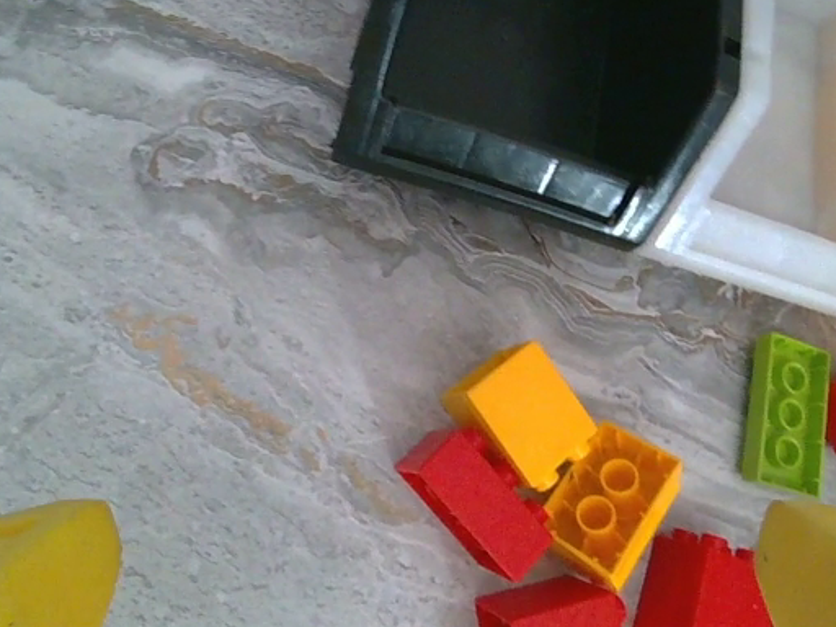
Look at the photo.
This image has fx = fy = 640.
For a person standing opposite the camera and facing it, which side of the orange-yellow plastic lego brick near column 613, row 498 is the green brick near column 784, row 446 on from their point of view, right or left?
Left.
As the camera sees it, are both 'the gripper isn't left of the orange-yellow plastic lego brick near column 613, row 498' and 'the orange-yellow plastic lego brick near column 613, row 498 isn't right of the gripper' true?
No.
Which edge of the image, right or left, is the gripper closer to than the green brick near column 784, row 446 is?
Left.
